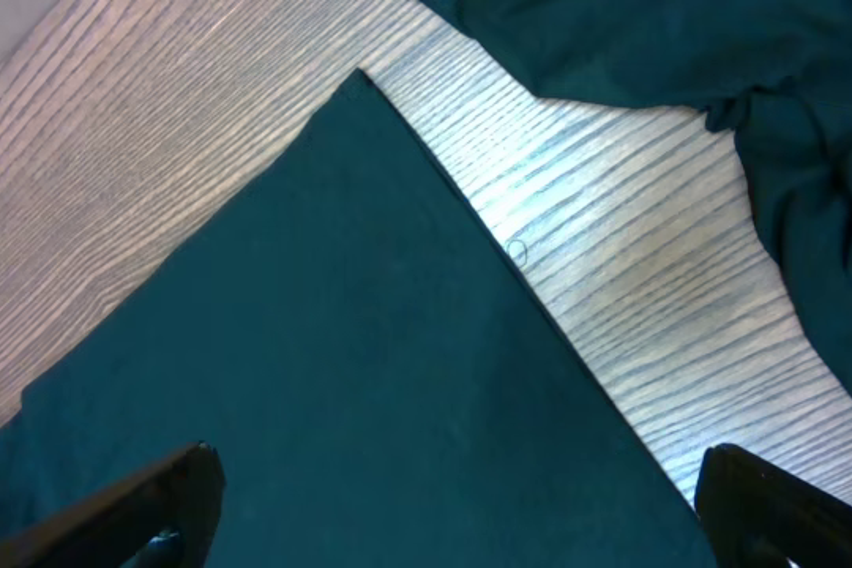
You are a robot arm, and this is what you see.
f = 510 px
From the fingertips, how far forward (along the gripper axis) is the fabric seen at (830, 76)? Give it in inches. 6.5 inches
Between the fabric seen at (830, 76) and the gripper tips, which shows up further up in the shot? the fabric seen at (830, 76)
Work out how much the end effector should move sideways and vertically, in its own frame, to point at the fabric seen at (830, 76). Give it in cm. right by 15.9 centimeters, up by 6.1 centimeters
